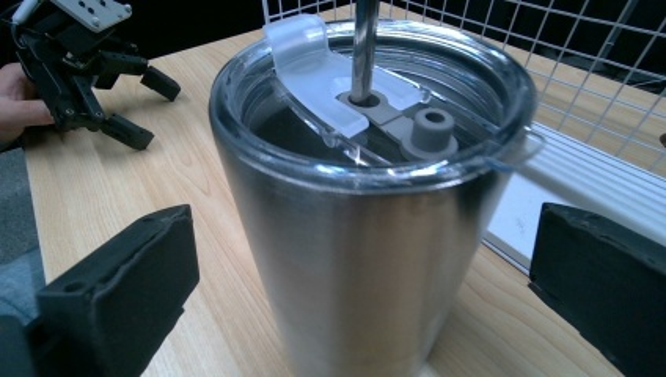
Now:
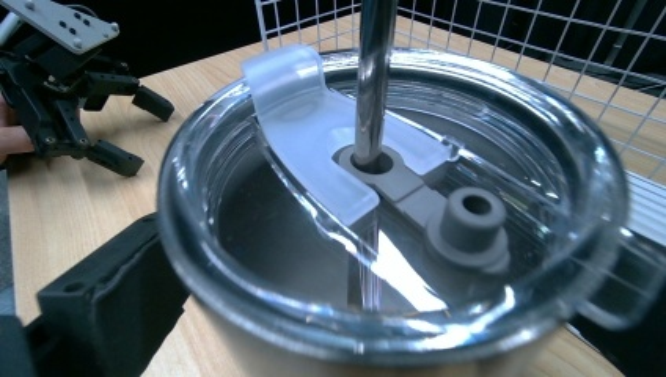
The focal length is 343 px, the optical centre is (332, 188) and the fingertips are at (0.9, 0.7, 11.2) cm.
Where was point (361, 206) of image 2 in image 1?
[356, 125]
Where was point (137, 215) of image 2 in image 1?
[149, 185]
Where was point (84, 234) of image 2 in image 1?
[100, 200]
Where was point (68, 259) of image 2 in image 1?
[87, 222]
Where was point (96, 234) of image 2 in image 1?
[112, 200]
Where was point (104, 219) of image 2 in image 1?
[118, 187]
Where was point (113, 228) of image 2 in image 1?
[128, 195]
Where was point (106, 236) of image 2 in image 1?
[120, 201]
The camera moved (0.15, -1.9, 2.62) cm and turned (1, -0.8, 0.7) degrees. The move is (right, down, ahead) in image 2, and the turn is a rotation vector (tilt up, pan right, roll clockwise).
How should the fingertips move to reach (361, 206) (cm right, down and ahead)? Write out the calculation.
Match in image 1: (356, 125)
Lens distortion: small
Without the rotation = (356, 125) rotated by (-1, 0.8, -0.7) degrees = (360, 131)
Disparity in y = 131 - 206 = -75 px
Pixels from centre = 131 - 188 = -57 px
Depth = (focal length * move down - pixels from centre * move ahead) / disparity = (343 * (-1.9) - (-57) * 2.62) / (-75) = (-651.7 - (-149.34)) / (-75) = -502.36 / (-75) = 6.7 cm
Right of the camera = (x - centre x) * depth / focal length = (361 - 332) * 6.7 / 343 = 0.6 cm
Down from the camera = (y - centre y) * depth / focal length = (206 - 188) * 6.7 / 343 = 0.4 cm
Offset = (right, down, depth) - fingertips = (0.6, 0.4, 6.7) - (0.9, 0.7, 11.2) = (-0.3, -0.3, -4.5) cm
Between the fingers? maybe
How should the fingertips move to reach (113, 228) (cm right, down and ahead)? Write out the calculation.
Match in image 1: (128, 195)
Lens distortion: small
Without the rotation = (128, 195) rotated by (-1, 0.8, -0.7) degrees = (134, 203)
Disparity in y = 203 - 228 = -25 px
Pixels from centre = 203 - 188 = 15 px
Depth = (focal length * move down - pixels from centre * move ahead) / disparity = (343 * (-1.9) - 15 * 2.62) / (-25) = (-651.7 - 39.3) / (-25) = -691 / (-25) = 27.6 cm
Right of the camera ~ -17.8 cm
Down from the camera ~ 3.3 cm
Offset = (right, down, depth) - fingertips = (-17.8, 3.3, 27.6) - (0.9, 0.7, 11.2) = (-18.7, 2.6, 16.4) cm
Between the fingers? no
